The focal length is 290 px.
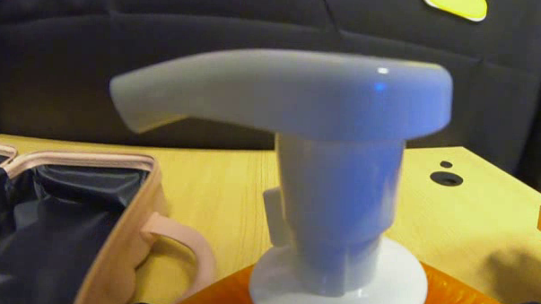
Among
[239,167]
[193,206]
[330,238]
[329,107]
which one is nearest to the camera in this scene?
[329,107]

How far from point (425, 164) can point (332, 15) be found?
0.330 metres

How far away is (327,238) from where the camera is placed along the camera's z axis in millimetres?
65

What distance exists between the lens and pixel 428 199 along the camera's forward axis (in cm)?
35.5

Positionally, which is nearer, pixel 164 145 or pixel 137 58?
pixel 137 58

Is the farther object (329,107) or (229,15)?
(229,15)

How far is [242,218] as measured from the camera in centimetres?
33.5

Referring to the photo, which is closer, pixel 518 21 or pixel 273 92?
pixel 273 92

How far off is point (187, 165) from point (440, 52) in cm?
47.7

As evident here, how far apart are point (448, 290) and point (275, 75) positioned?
0.358ft

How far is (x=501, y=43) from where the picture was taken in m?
0.395

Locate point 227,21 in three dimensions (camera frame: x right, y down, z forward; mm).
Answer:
(-71, -202, 371)

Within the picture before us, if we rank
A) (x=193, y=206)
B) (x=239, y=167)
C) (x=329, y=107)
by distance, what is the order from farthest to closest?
(x=239, y=167) > (x=193, y=206) > (x=329, y=107)

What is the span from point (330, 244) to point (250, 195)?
327mm

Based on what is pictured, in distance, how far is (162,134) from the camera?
50.3cm

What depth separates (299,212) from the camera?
2.57 inches

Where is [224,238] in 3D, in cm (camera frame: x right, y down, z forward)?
(-5.3, 10.3, 29.8)

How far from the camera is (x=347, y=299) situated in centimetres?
7.5

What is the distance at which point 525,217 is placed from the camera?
27.6 centimetres

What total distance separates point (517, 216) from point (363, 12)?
0.411 meters

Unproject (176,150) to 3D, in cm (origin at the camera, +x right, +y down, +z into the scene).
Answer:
(-17.5, 0.0, 51.7)

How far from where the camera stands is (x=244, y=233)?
0.307 m

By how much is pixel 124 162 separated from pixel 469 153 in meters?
0.609
